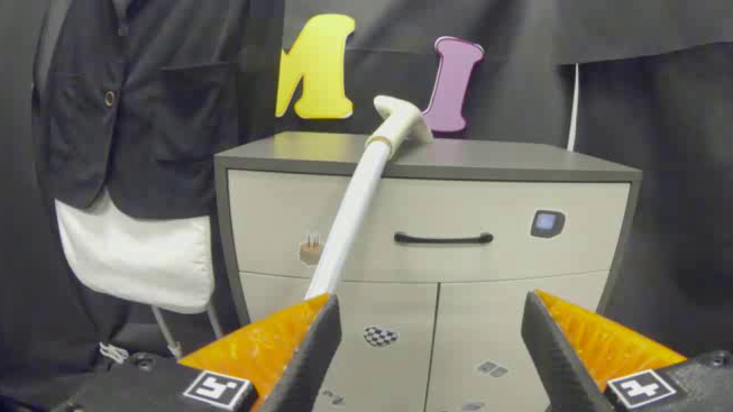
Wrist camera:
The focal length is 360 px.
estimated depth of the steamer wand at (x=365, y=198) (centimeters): 34
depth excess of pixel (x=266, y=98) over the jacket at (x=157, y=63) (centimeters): 12
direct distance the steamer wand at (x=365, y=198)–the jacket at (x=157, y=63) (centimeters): 39
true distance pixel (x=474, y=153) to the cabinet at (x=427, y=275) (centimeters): 22
